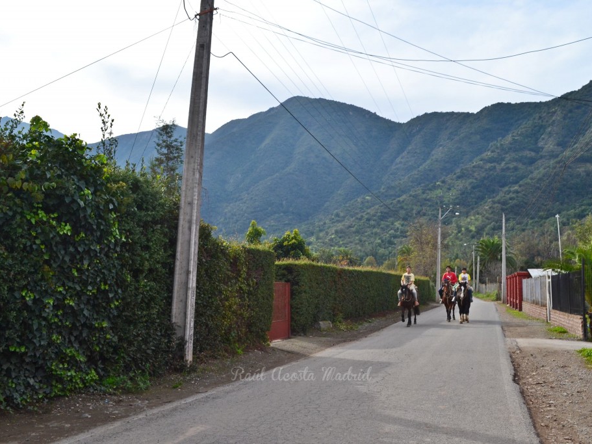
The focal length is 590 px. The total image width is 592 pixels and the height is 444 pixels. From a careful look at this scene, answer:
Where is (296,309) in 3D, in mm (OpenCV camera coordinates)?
(2, 2707, 18084)

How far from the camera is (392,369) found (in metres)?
10.9

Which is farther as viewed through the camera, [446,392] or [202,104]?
[202,104]

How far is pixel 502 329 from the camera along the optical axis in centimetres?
2129

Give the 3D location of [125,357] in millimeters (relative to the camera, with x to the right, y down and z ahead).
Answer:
(-2586, 2065, 8974)

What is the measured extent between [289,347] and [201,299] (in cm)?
482

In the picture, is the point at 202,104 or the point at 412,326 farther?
the point at 412,326

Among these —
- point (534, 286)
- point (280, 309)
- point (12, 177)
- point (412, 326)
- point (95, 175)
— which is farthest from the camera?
point (534, 286)

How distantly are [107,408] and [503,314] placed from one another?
30580 millimetres

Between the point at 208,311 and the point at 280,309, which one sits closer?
the point at 208,311

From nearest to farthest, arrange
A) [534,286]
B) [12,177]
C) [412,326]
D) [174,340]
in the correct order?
[12,177] < [174,340] < [412,326] < [534,286]

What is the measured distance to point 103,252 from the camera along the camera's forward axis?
8415mm

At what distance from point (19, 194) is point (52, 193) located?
544 mm

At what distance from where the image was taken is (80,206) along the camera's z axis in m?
7.89

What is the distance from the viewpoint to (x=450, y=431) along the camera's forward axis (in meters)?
6.30

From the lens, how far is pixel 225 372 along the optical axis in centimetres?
1090

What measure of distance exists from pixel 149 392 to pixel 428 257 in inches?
2822

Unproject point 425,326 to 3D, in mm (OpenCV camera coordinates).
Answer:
(4842, 3918, 21823)

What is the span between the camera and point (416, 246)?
258 ft

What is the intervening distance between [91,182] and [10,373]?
8.99ft

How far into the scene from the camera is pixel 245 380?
9985 millimetres

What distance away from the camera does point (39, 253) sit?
7300 millimetres

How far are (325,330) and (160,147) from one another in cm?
1391
